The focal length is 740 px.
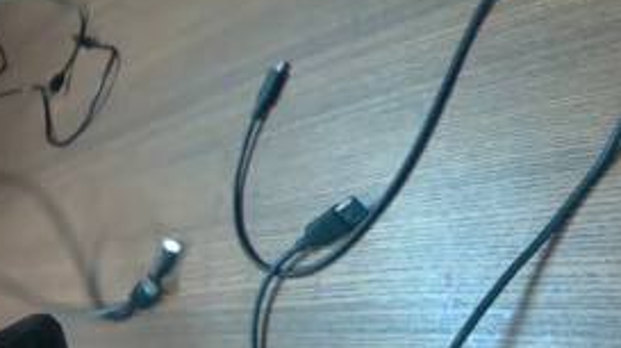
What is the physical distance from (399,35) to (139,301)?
0.257 m

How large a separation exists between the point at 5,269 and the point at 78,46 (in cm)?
21.0

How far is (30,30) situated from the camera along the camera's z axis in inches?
33.22

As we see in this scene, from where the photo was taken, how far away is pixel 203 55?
560 mm

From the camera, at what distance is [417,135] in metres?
0.379

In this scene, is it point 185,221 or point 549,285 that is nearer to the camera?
point 549,285

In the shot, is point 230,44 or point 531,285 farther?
point 230,44

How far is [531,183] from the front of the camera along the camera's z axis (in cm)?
32.0

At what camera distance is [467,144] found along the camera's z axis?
13.89 inches

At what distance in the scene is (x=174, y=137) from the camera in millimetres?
559

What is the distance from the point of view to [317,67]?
45.5 cm

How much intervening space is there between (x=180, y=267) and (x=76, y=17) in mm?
361

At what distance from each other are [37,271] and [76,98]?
15.3cm

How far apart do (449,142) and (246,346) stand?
0.168 meters

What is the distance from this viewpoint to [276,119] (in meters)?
0.473

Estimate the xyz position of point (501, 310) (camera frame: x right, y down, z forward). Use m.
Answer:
(0.083, 0.059, 0.317)

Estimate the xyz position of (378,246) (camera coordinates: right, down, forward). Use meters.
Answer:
(0.036, 0.036, 0.380)

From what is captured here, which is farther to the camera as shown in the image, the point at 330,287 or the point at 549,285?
the point at 330,287

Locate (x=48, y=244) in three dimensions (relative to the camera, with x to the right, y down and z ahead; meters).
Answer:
(-0.210, 0.055, 0.659)

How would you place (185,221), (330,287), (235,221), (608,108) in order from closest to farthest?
(608,108) < (330,287) < (235,221) < (185,221)

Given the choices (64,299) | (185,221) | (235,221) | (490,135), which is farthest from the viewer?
(64,299)

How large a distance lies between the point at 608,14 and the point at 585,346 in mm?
142

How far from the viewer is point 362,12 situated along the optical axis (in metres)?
0.436
